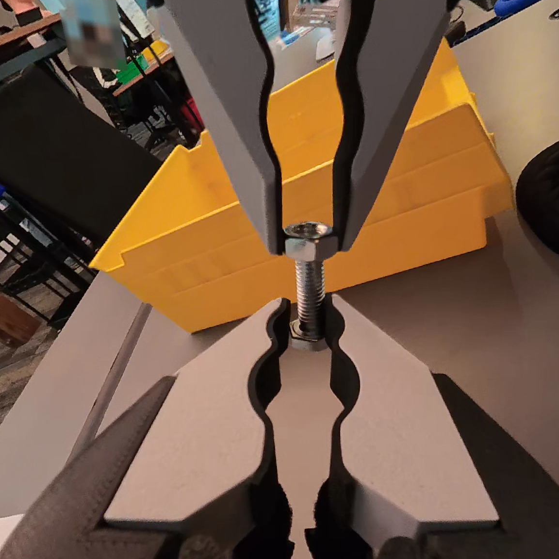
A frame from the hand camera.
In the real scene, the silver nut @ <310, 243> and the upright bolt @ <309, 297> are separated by 19 mm, point to point.
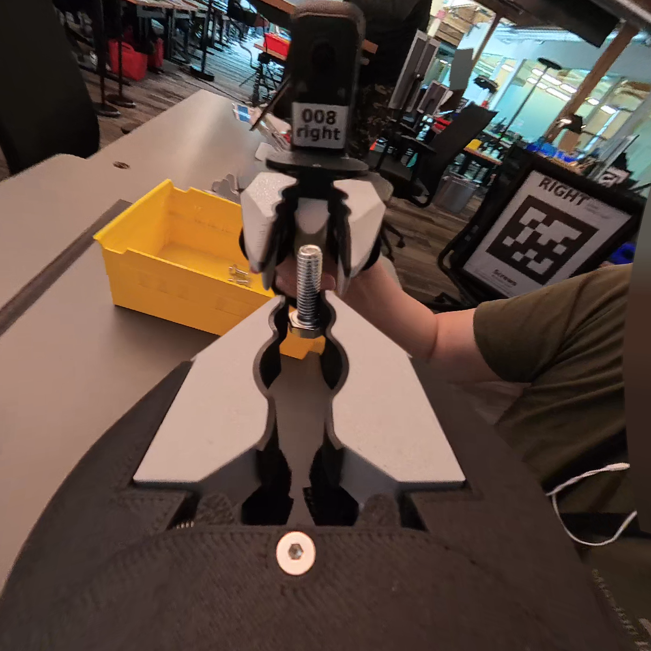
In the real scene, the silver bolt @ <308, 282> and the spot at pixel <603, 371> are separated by 342 mm, point to point.
